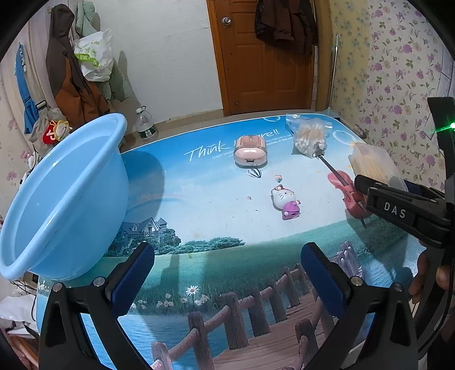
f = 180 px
- Suppose you trimmed away the left half of the picture. Would most of the light blue basin near x=90, y=193 remain?
A: no B: yes
- A
- After a pan to centre the light blue basin near x=90, y=193 that goes twice as far as needed, on which side of centre does the light blue basin near x=90, y=193 end up, right or left?
A: left B: right
- B
